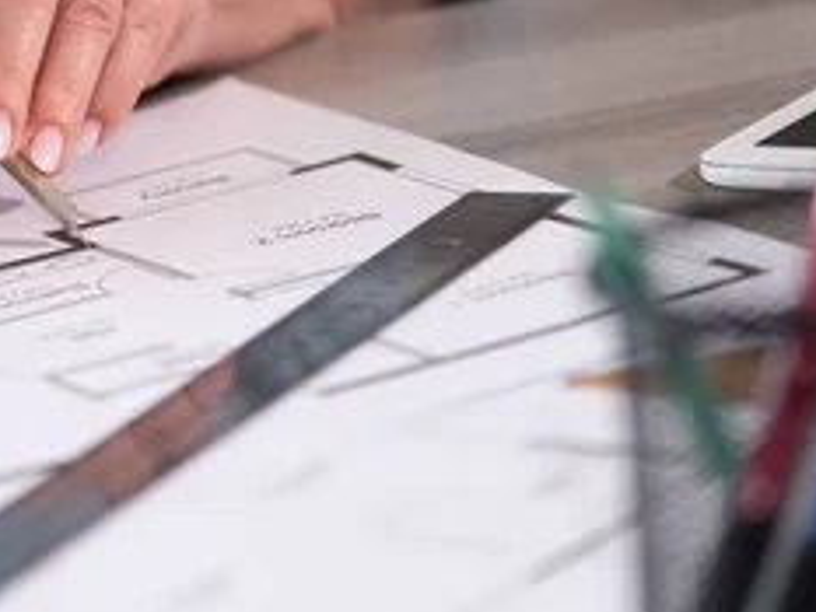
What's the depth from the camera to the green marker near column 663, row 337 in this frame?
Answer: 662 mm
